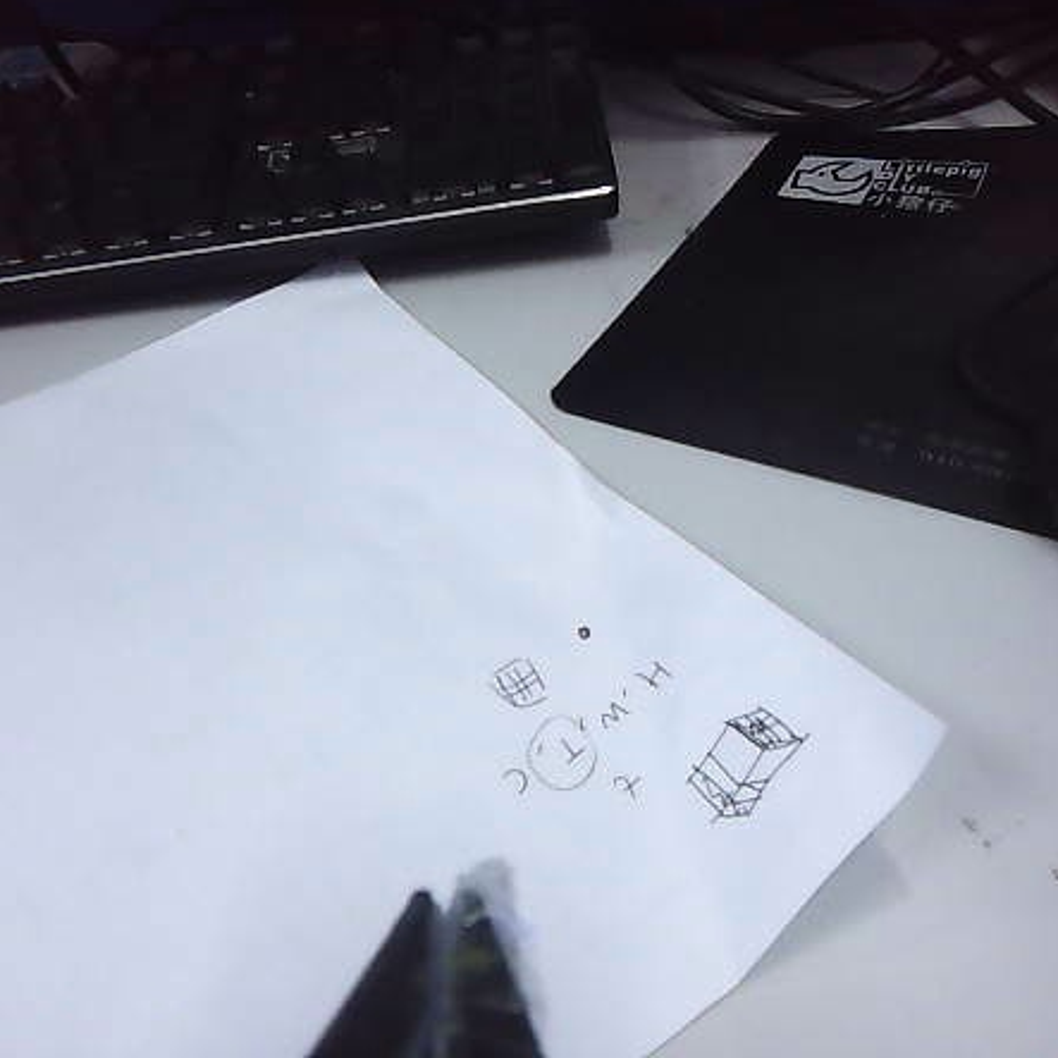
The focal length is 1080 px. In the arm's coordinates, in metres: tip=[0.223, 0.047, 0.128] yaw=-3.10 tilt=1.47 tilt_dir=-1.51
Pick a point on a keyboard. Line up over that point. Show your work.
Keyboard: at (173, 163)
Going straight down, the gripper lands: below the image
Offset right in the image: about -0.151 m
Offset up in the image: about 0.349 m
Image right, in the arm's axes = (cos(yaw), sin(yaw)) = (cos(-3.10), sin(-3.10)) = (-0.999, -0.042)
Image up, in the arm's axes = (-sin(yaw), cos(yaw)) = (0.042, -0.999)
Move = offset right * image right + offset up * image up = -0.151 * (-0.999, -0.042) + 0.349 * (0.042, -0.999) = (0.166, -0.342) m
Target = tip + move = (0.223, 0.047) + (0.166, -0.342) = (0.389, -0.295) m
Distance to move = sqrt(0.166^2 + (-0.342)^2) = 0.380 m
Lined up before the move (within 0.02 m)? 0.380 >= 0.02, so no
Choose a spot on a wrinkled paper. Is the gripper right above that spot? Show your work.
Wrinkled paper: at (249, 650)
Going straight down, the gripper lands: below the image
Offset right in the image: about -0.083 m
Offset up in the image: about 0.138 m
Image right, in the arm's axes = (cos(yaw), sin(yaw)) = (cos(-3.10), sin(-3.10)) = (-0.999, -0.042)
Image up, in the arm's axes = (-sin(yaw), cos(yaw)) = (0.042, -0.999)
Move = offset right * image right + offset up * image up = -0.083 * (-0.999, -0.042) + 0.138 * (0.042, -0.999) = (0.089, -0.134) m
Target = tip + move = (0.223, 0.047) + (0.089, -0.134) = (0.312, -0.087) m
Distance to move = sqrt(0.089^2 + (-0.134)^2) = 0.161 m
Lined up (within 0.02 m)? 0.161 >= 0.02, so no
